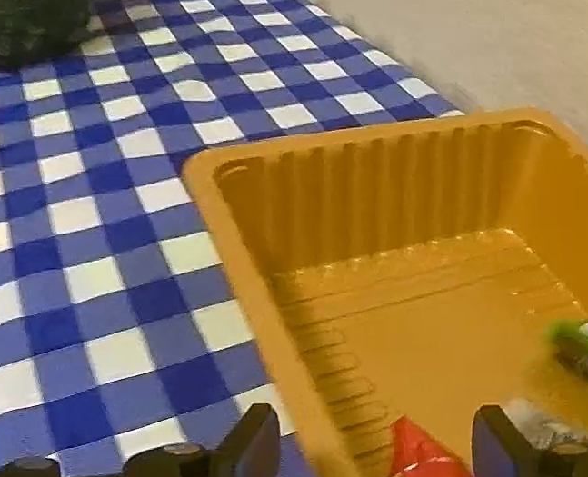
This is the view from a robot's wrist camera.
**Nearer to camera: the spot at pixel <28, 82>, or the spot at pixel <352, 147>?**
the spot at pixel <352, 147>

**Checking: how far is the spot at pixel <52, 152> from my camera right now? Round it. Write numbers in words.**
forty-three centimetres

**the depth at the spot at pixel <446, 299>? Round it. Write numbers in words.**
thirty-four centimetres

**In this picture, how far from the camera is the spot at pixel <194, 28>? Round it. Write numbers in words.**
fifty-eight centimetres

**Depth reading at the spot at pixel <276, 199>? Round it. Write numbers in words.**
thirty-two centimetres

